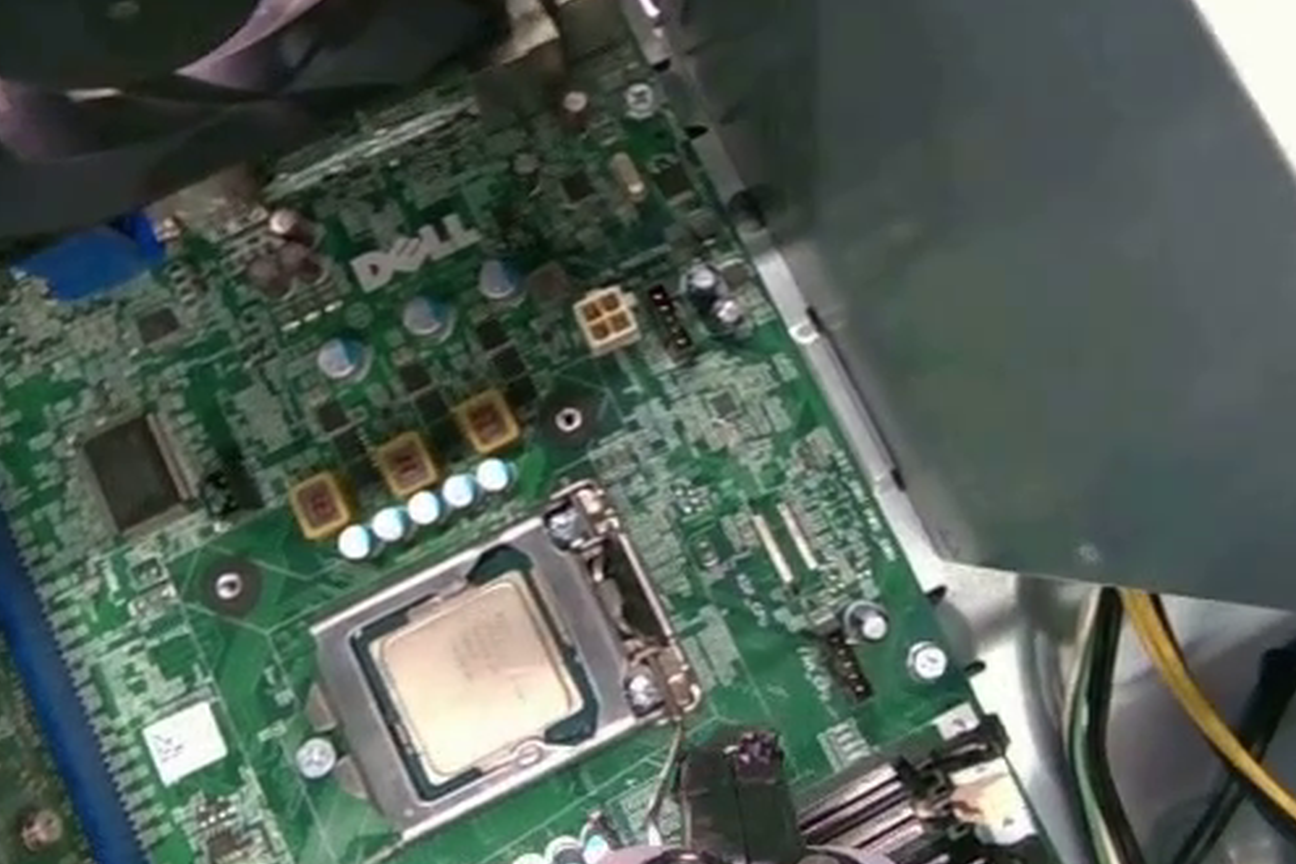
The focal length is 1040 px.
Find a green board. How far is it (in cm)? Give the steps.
Position in the image: (713, 446)
Endpoints: (84, 692), (797, 345)
Size in the image = sqrt((797 - 84)^2 + (692 - 345)^2) = 793 px
True size ≈ 15.9 cm
Depth = focal length * true size / size in the image = 1040 * 15.9 / 793 = 20.9 cm
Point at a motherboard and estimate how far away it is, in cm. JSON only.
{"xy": [388, 519], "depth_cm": 20.3}
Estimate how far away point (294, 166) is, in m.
0.22
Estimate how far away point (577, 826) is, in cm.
20.3
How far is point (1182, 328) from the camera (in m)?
0.10
